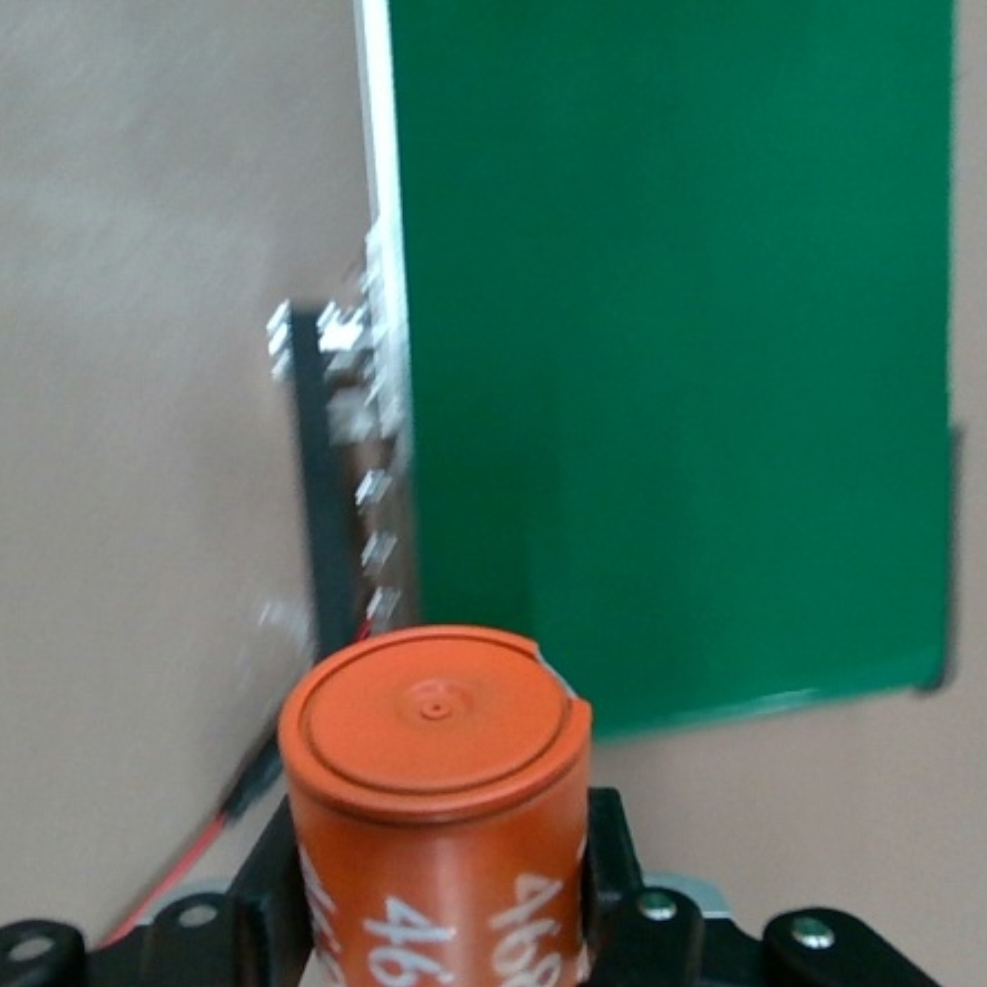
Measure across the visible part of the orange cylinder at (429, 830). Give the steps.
True span ≈ 4.3 cm
Edge pixels: (296, 830), (585, 830)
Span in pixels = 585 - 296 = 289 px
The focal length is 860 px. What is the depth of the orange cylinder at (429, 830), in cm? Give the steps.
Distance from the camera = focal length · true span / span in pixels = 860 · 4.3 / 289 = 12.8 cm
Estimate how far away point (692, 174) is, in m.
0.205
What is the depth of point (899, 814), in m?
0.333
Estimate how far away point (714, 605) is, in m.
0.224
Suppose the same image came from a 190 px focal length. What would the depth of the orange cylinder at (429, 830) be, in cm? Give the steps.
Distance from the camera = focal length · true span / span in pixels = 190 · 4.3 / 289 = 2.8 cm
